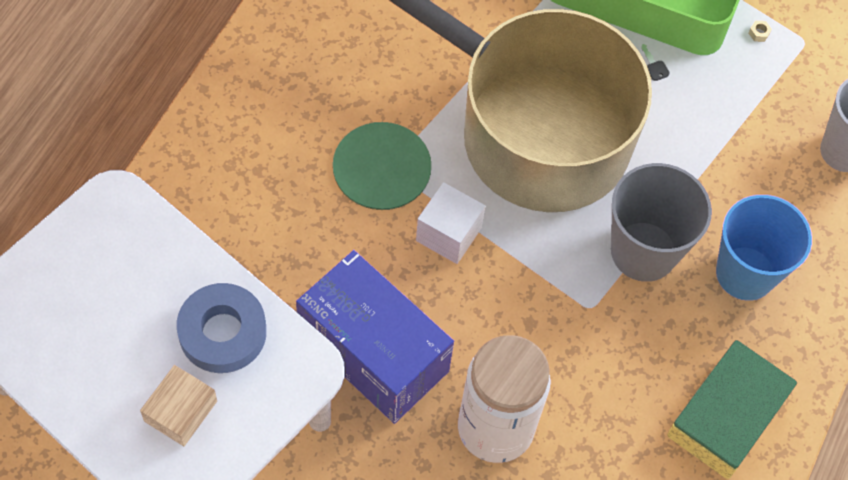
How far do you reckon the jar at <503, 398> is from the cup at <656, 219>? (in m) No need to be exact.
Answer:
~0.3 m.
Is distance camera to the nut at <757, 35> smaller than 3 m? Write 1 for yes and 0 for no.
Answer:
1
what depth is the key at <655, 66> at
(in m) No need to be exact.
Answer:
~1.5 m.
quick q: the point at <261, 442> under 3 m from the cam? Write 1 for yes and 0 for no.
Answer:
1
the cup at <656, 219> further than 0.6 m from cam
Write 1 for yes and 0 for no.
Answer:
1
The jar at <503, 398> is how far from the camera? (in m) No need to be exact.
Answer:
~1.2 m.
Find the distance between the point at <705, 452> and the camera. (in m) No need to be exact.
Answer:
~1.3 m.
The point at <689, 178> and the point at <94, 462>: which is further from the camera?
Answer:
The point at <689, 178>.
